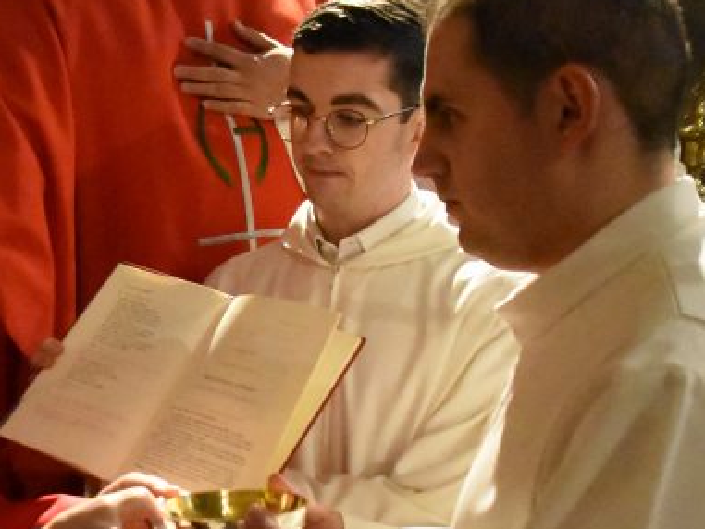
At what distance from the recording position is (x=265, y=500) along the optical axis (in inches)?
73.4

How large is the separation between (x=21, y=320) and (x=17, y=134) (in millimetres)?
368

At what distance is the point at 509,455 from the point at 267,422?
1.82 feet

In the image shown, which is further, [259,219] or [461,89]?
[259,219]

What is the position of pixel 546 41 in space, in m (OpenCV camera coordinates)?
(0.18, -0.20, 1.50)

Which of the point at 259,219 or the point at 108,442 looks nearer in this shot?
the point at 108,442

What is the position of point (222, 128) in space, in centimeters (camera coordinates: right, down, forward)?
(-25, -27, 314)

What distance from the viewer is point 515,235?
1.59 metres

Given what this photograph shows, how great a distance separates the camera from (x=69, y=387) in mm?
2343

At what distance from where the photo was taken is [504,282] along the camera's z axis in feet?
7.79

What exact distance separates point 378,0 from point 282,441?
2.33ft

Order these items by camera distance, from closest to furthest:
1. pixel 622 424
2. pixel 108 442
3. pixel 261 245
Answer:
pixel 622 424 < pixel 108 442 < pixel 261 245

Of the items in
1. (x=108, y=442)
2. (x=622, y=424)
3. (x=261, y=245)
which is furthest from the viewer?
(x=261, y=245)

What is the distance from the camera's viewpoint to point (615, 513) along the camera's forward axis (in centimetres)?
139

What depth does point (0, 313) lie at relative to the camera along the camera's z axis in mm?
2764

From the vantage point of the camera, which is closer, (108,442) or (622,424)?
(622,424)

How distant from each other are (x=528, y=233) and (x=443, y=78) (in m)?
0.17

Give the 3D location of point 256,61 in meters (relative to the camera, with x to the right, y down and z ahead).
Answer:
(-0.19, -0.39, 3.07)

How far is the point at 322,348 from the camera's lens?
210 cm

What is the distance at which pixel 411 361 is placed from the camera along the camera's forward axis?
246 cm

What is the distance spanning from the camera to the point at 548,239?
1591mm

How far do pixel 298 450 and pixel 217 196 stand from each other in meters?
0.78

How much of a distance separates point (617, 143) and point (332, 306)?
1.03 metres
